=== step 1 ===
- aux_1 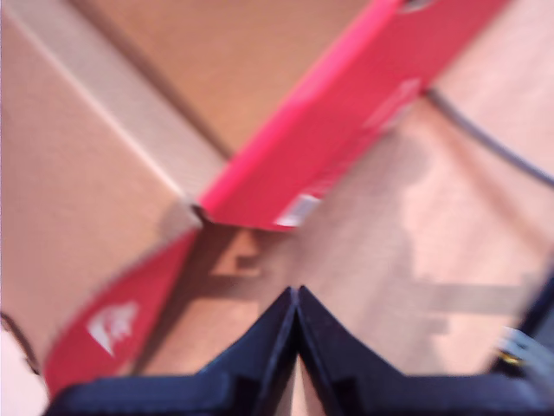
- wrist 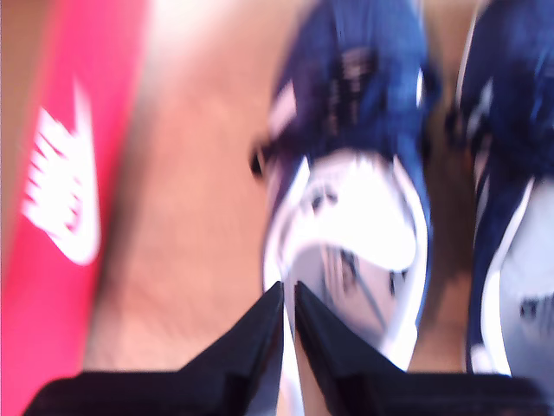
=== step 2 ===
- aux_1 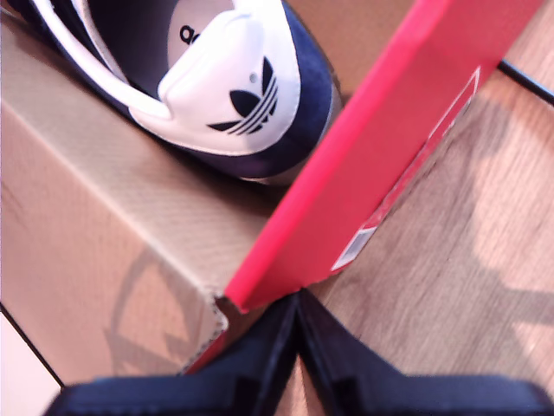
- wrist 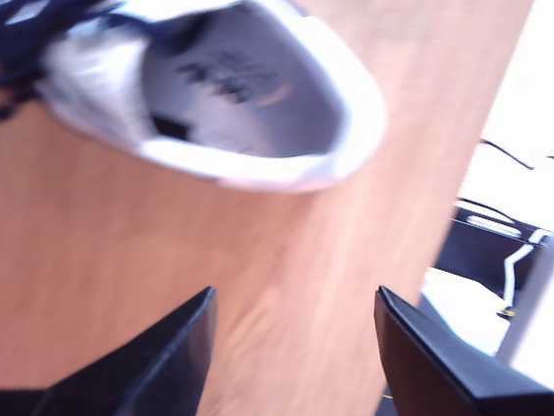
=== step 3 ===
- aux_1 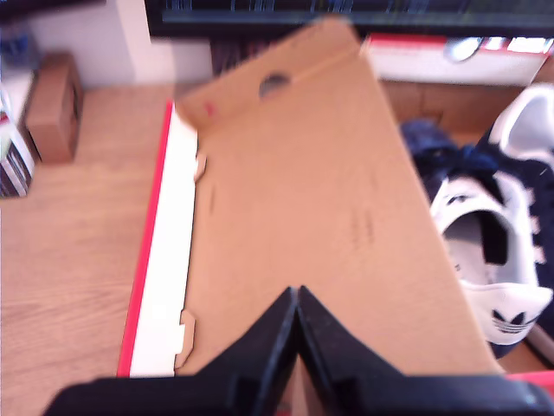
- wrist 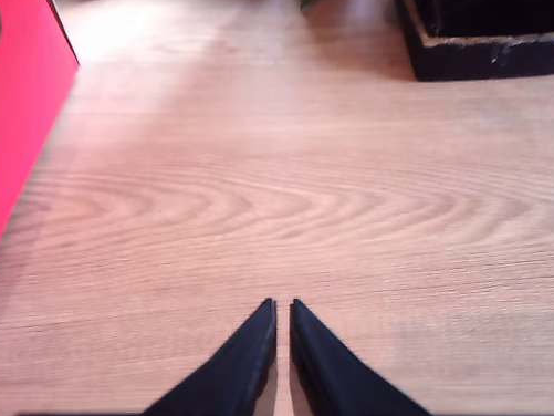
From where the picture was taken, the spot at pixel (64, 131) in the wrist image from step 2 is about 10.5 inches away.
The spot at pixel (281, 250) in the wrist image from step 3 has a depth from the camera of 12.5 inches.
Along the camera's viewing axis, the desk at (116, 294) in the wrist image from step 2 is 11.2 inches out.
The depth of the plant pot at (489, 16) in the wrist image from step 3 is 15.4 inches.
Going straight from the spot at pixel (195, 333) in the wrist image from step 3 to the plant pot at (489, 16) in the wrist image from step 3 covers 12.7 inches.
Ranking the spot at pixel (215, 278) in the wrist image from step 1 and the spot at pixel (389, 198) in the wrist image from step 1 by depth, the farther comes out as the spot at pixel (215, 278) in the wrist image from step 1.
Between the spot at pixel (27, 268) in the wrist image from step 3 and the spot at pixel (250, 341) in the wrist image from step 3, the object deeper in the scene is the spot at pixel (27, 268) in the wrist image from step 3.
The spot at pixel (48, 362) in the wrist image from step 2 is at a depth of 11.7 inches.
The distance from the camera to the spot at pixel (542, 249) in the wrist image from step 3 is 12.2 inches.
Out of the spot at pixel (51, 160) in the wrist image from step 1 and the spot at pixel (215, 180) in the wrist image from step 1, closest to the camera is the spot at pixel (51, 160) in the wrist image from step 1.
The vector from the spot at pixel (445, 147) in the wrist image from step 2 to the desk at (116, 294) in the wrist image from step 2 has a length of 8.7 inches.
